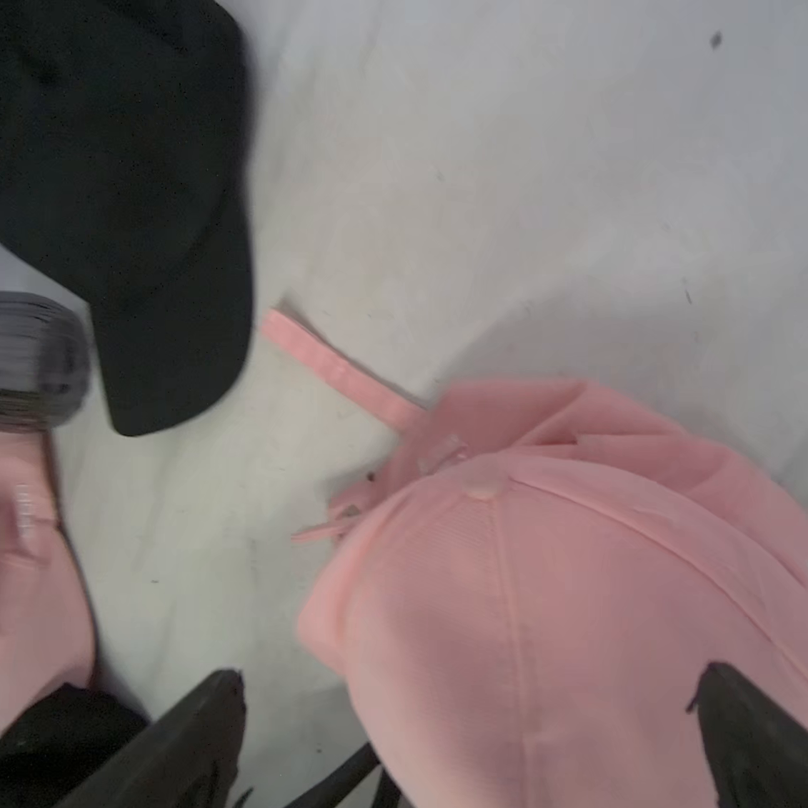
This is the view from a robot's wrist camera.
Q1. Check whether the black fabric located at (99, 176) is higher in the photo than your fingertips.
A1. yes

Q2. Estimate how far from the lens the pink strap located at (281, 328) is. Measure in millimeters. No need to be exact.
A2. 290 mm

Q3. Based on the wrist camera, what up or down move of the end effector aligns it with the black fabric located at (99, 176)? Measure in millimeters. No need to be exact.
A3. 82 mm up

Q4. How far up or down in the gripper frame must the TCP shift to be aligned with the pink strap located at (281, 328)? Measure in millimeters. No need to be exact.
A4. 5 mm up

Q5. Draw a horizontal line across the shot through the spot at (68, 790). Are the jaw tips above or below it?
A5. above

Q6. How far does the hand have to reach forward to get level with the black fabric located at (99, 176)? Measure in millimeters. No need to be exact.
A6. 222 mm

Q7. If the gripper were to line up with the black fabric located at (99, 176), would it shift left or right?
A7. left

